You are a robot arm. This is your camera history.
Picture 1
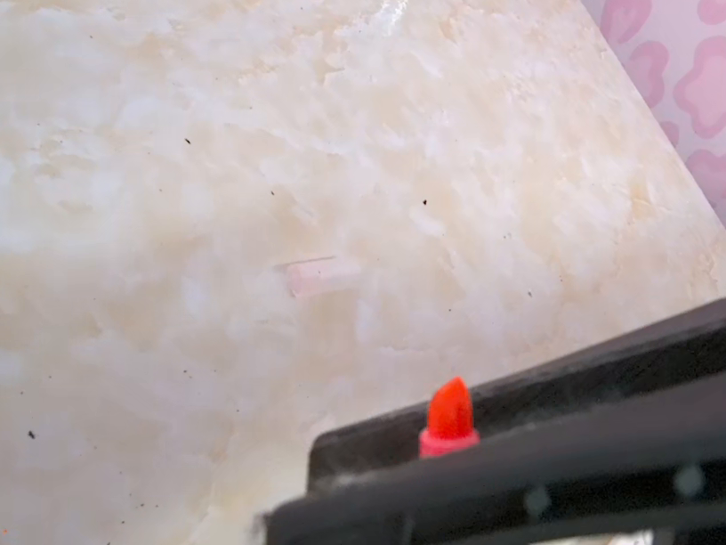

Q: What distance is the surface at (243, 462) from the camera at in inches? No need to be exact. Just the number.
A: 10
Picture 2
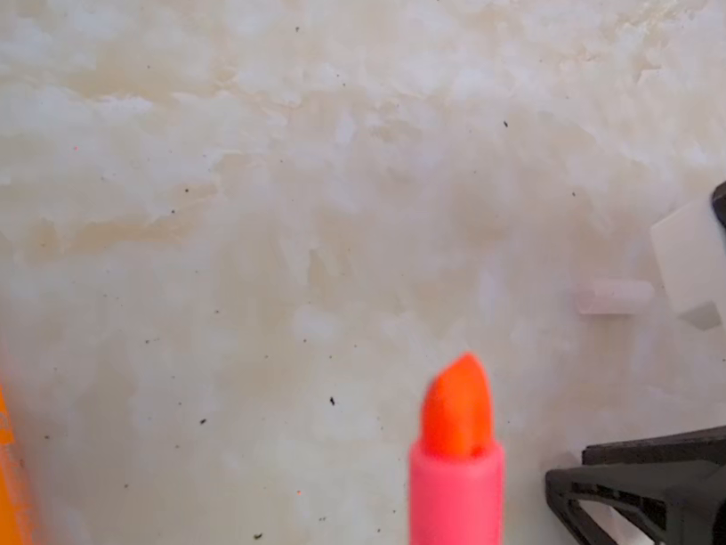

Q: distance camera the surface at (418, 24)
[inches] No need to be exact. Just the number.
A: 11
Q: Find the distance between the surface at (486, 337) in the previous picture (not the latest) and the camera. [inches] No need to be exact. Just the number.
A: 14
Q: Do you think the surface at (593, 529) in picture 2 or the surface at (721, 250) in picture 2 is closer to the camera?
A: surface at (721, 250) in picture 2
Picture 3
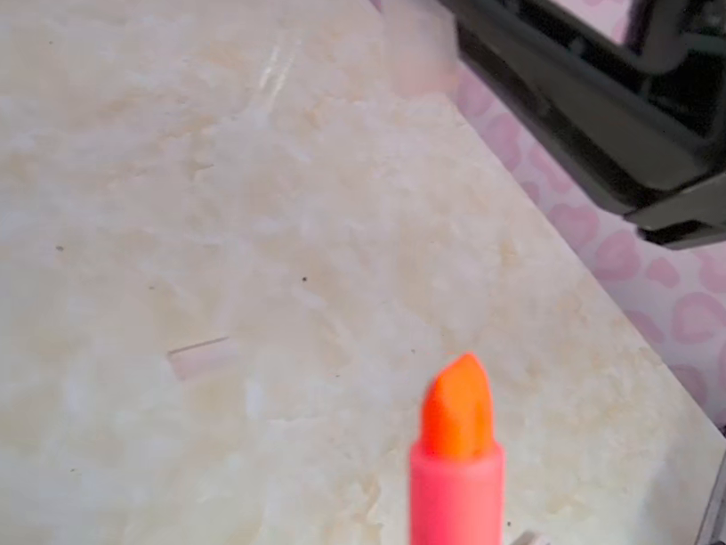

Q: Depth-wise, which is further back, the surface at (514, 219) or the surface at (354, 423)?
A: surface at (514, 219)
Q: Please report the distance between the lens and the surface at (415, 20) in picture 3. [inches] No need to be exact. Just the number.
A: 6
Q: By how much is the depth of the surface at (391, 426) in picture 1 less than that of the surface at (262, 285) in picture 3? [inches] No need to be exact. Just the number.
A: 12
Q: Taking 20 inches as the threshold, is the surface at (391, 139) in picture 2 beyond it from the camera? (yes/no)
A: No.
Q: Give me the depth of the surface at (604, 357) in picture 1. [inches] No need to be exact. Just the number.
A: 3
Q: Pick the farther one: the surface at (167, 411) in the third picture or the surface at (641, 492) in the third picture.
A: surface at (641, 492) in the third picture
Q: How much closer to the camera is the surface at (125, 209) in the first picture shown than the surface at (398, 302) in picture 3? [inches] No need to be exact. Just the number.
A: 6
